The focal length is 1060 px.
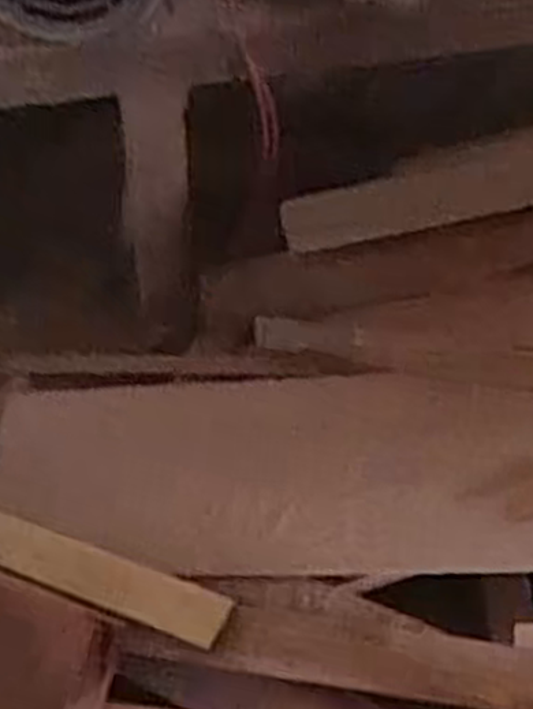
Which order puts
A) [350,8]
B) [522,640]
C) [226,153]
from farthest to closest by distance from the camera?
[226,153] → [350,8] → [522,640]

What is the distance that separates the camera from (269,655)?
763mm

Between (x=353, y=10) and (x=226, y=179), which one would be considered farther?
(x=226, y=179)

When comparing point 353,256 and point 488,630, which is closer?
point 488,630

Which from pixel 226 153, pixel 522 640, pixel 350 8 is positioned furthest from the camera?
pixel 226 153

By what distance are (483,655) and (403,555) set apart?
0.313ft

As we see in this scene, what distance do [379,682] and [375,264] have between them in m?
0.354

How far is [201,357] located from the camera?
0.979 m

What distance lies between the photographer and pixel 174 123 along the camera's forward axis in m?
0.890

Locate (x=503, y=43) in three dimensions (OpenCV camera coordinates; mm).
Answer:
(184, -239, 832)

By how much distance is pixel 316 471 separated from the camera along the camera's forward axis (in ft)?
2.723

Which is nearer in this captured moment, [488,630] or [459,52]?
[488,630]

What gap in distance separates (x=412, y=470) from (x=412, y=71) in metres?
0.317

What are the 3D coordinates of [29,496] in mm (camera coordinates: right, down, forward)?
(-193, 118, 887)

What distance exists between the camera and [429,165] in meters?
0.875

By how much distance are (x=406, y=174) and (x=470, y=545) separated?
0.314 meters

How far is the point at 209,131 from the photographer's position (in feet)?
2.940

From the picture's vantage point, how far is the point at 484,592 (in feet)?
2.470

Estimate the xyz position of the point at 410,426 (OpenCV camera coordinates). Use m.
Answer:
(0.111, 0.056, 0.805)

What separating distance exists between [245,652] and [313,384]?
22.2cm

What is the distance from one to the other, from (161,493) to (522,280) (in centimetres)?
33.8

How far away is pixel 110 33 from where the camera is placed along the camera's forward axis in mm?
821

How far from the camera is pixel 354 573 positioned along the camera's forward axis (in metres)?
0.791
